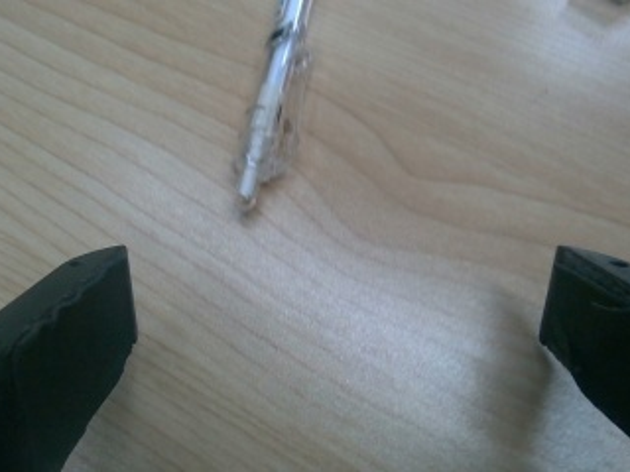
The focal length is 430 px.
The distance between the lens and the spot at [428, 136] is 5.0 inches.
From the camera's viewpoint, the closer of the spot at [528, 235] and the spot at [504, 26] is the spot at [528, 235].
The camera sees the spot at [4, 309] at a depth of 2.4 inches.
